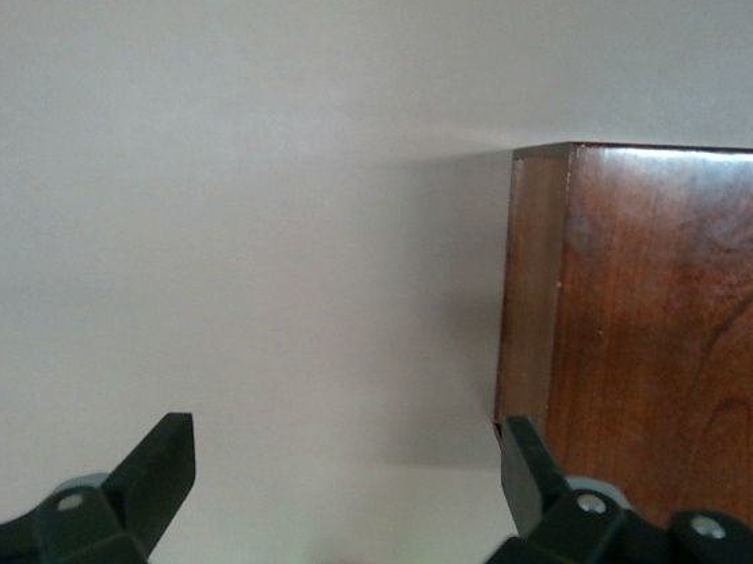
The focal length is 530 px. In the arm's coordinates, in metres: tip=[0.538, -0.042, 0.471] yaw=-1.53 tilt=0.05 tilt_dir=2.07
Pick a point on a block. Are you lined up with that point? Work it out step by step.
Block: pixel (654, 337)
Going straight down, the gripper lands at: (389, 253)
Gap right in the picture ~ 0.220 m
Gap up in the picture ~ -0.045 m
Picture right, in the arm's axes = (cos(yaw), sin(yaw)) = (cos(-1.53), sin(-1.53)) = (0.041, -0.999)
Picture up, in the arm's axes = (-sin(yaw), cos(yaw)) = (0.999, 0.041)
Move = gap right * picture right + gap up * picture up = 0.220 * (0.041, -0.999) + (-0.045) * (0.999, 0.041) = (-0.036, -0.222) m
Target = tip + move = (0.538, -0.042) + (-0.036, -0.222) = (0.502, -0.264) m
Length of the move = sqrt((-0.036)**2 + (-0.222)**2) = 0.225 m
Lined up (within 0.02 m)? 0.225 >= 0.02, so no
